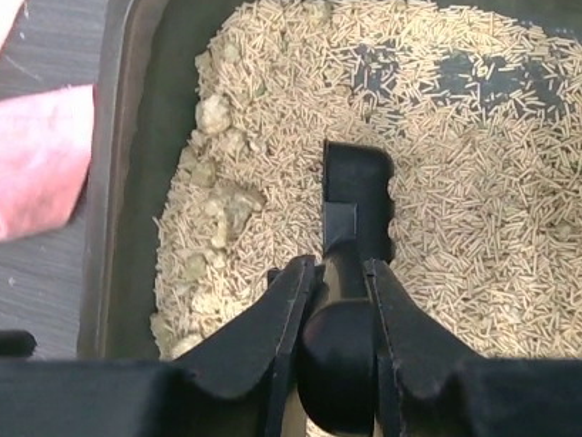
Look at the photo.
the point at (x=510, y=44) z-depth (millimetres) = 270
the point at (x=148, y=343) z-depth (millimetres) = 308
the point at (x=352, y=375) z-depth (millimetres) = 90
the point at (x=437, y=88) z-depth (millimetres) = 283
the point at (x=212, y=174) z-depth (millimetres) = 310
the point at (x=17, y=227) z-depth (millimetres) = 358
